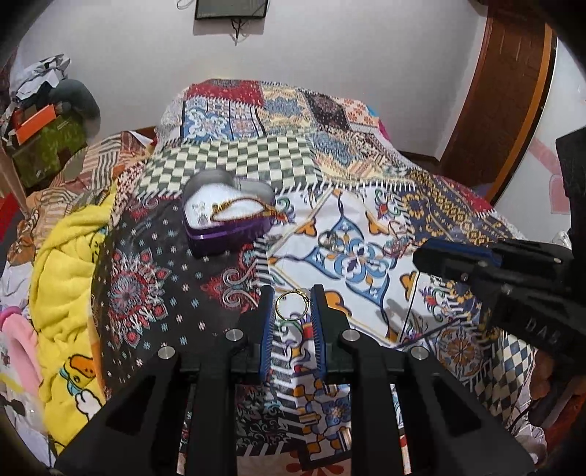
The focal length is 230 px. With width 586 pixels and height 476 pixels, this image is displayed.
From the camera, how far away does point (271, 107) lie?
602 mm

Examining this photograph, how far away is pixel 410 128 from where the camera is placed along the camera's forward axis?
5.512 feet

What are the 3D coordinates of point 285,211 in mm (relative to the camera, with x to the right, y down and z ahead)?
(-10, -29, 263)

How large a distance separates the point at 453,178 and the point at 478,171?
322 millimetres

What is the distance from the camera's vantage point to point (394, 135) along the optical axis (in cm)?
171.8

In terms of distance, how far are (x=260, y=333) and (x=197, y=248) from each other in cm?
13.9

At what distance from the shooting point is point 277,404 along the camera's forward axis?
0.116m

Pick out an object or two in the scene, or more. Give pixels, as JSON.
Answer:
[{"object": "ring", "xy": [291, 307]}]

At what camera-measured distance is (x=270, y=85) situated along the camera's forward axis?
657mm

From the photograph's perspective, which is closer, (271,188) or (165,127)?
(271,188)

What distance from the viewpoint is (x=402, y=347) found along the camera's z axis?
158 mm

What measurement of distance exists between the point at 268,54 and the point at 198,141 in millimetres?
1080

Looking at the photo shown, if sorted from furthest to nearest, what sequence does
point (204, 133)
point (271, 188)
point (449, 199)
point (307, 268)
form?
1. point (204, 133)
2. point (449, 199)
3. point (271, 188)
4. point (307, 268)

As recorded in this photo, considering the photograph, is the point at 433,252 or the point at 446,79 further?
the point at 446,79

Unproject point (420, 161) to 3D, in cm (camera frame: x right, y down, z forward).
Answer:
(128.5, -75.3, 194.1)

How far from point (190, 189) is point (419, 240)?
0.293 meters

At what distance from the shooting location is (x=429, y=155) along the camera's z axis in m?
1.972

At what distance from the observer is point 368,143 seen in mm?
647
